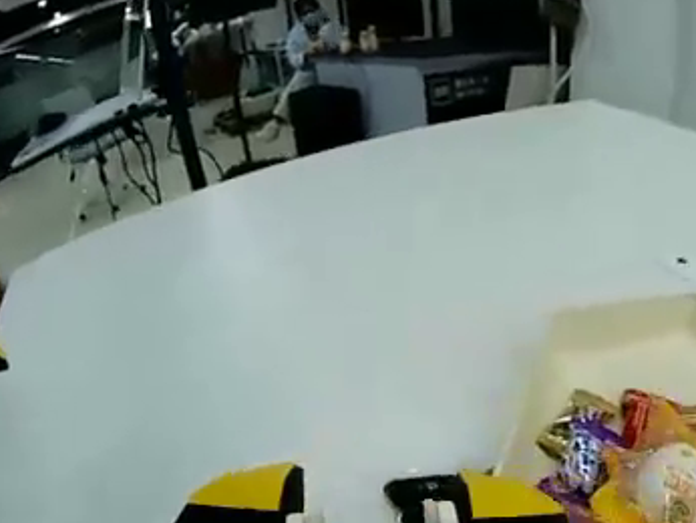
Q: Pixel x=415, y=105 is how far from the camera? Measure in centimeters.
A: around 203.8 cm
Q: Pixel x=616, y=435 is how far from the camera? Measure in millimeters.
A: around 157 mm
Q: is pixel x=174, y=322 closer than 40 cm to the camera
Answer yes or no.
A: yes
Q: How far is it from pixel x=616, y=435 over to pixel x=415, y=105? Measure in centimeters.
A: around 208.6 cm
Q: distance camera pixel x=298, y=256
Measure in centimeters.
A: around 36.8 cm
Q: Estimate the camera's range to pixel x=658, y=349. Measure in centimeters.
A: around 20.9 cm
